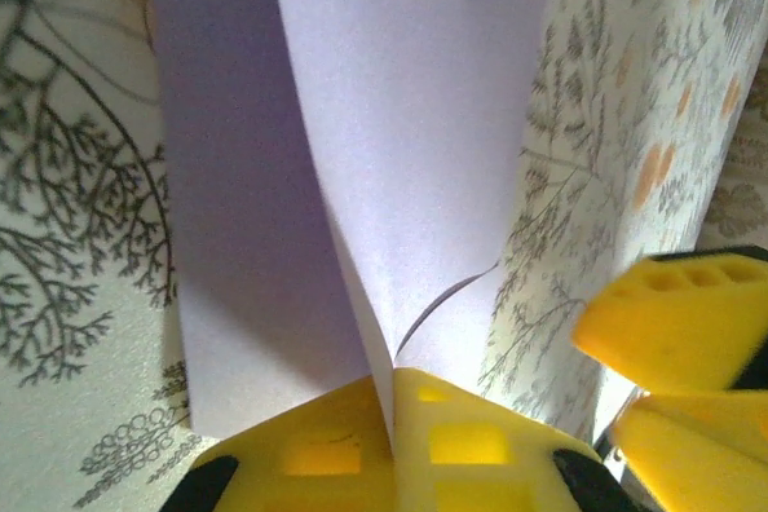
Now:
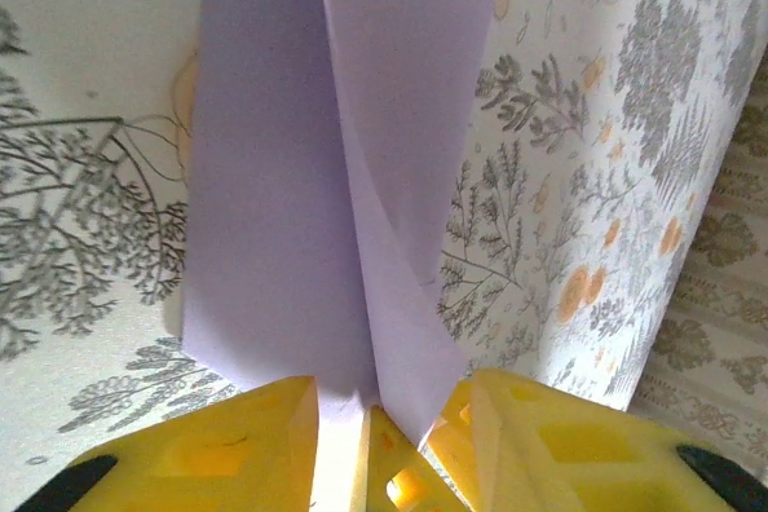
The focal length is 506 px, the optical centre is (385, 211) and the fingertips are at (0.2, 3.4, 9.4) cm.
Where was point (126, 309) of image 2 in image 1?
[131, 321]
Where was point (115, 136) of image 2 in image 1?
[26, 30]
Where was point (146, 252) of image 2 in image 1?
[141, 229]
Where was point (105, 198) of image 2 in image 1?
[42, 152]
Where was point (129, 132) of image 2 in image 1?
[52, 20]
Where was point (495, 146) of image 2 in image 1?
[582, 0]
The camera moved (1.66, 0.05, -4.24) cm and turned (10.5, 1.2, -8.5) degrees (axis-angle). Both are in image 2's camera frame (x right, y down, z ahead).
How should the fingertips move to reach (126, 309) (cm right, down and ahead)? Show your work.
Match in image 1: (131, 321)
Lens distortion: small
With the camera's turn undone = (131, 321) rotated by (-10.5, -1.2, 8.5) degrees = (82, 382)
Shift in y = 382 - 309 = 73 px
Pixels from centre = 382 - 211 = 171 px
Depth = (focal length · move down - pixels from centre · move ahead) / shift = (506 · 0.05 - 171 · (-4.24)) / 73 = (25.3 - (-725.04)) / 73 = 750.34 / 73 = 10.3 cm
Right of the camera = (x - centre x) · depth / focal length = (126 - 385) · 10.3 / 506 = -5.3 cm
Down from the camera = (y - centre y) · depth / focal length = (309 - 211) · 10.3 / 506 = 2.0 cm
From the fingertips = (right, down, depth) - fingertips = (-5.3, 2.0, 10.3) - (0.2, 3.4, 9.4) = (-5.5, -1.4, 0.9) cm
Between the fingers? no
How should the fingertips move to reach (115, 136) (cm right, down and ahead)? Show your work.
Match in image 1: (26, 30)
Lens distortion: small
With the camera's turn undone = (26, 30) rotated by (-10.5, -1.2, 8.5) degrees = (53, 78)
Shift in x = 53 - 115 = -62 px
Pixels from centre = 53 - 385 = -332 px
Depth = (focal length · move right - pixels from centre · move ahead) / shift = (506 · 1.66 - (-332) · (-4.24)) / (-62) = (839.96 - 1407.68) / (-62) = -567.72 / (-62) = 9.2 cm
Right of the camera = (x - centre x) · depth / focal length = (115 - 385) · 9.2 / 506 = -4.9 cm
Down from the camera = (y - centre y) · depth / focal length = (136 - 211) · 9.2 / 506 = -1.4 cm
From the fingertips = (right, down, depth) - fingertips = (-4.9, -1.4, 9.2) - (0.2, 3.4, 9.4) = (-5.1, -4.8, -0.2) cm
Between the fingers? no
